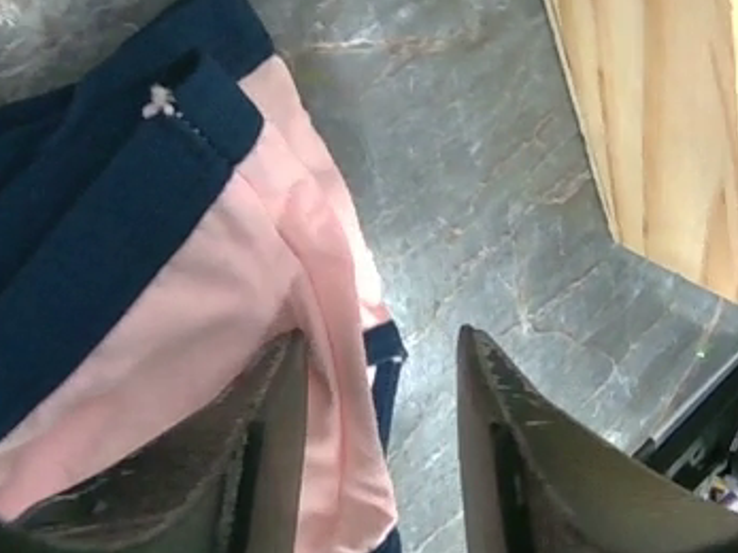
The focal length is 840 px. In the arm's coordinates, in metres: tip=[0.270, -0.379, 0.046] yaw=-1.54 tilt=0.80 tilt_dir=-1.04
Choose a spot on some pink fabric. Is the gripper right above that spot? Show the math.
Pink fabric: pixel (275, 260)
Spot straight below the gripper: (340, 319)
Error right in the picture: about -0.012 m
Error up in the picture: about 0.016 m
Picture right, in the arm's axes = (cos(yaw), sin(yaw)) = (cos(-1.54), sin(-1.54)) = (0.031, -1.000)
Picture up, in the arm's axes = (-sin(yaw), cos(yaw)) = (1.000, 0.031)
Move = error right * picture right + error up * picture up = -0.012 * (0.031, -1.000) + 0.016 * (1.000, 0.031) = (0.016, 0.012) m
Goal = tip + move = (0.270, -0.379) + (0.016, 0.012) = (0.286, -0.367) m
Distance to move = sqrt(0.016^2 + 0.012^2) = 0.02000 m
Lined up (within 0.02 m)? 0.02000 >= 0.02, so no
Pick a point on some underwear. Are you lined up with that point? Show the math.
Underwear: pixel (43, 290)
Spot straight below the gripper: (340, 319)
Error right in the picture: about -0.051 m
Error up in the picture: about 0.031 m
Picture right, in the arm's axes = (cos(yaw), sin(yaw)) = (cos(-1.54), sin(-1.54)) = (0.031, -1.000)
Picture up, in the arm's axes = (-sin(yaw), cos(yaw)) = (1.000, 0.031)
Move = error right * picture right + error up * picture up = -0.051 * (0.031, -1.000) + 0.031 * (1.000, 0.031) = (0.029, 0.052) m
Goal = tip + move = (0.270, -0.379) + (0.029, 0.052) = (0.299, -0.327) m
Distance to move = sqrt(0.029^2 + 0.052^2) = 0.060 m
Lined up (within 0.02 m)? 0.060 >= 0.02, so no
